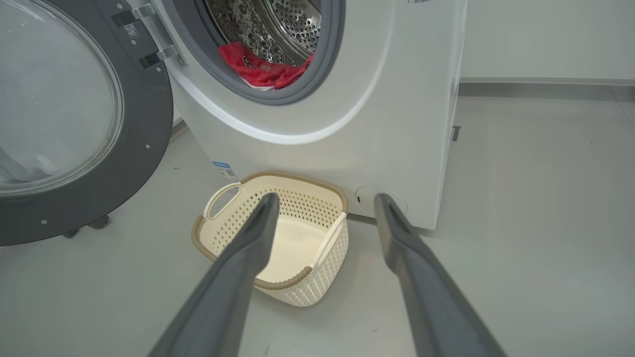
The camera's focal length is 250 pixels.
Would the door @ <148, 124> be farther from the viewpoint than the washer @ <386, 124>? yes
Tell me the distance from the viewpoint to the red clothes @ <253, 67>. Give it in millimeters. roughly 463 millimeters
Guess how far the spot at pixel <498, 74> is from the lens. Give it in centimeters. roughly 71.5 centimeters
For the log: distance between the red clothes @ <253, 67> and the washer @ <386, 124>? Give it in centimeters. roughly 28.7 centimeters
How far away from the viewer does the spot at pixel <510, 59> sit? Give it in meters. roughly 0.674 meters
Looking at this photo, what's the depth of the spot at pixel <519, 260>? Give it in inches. roughly 15.8 inches
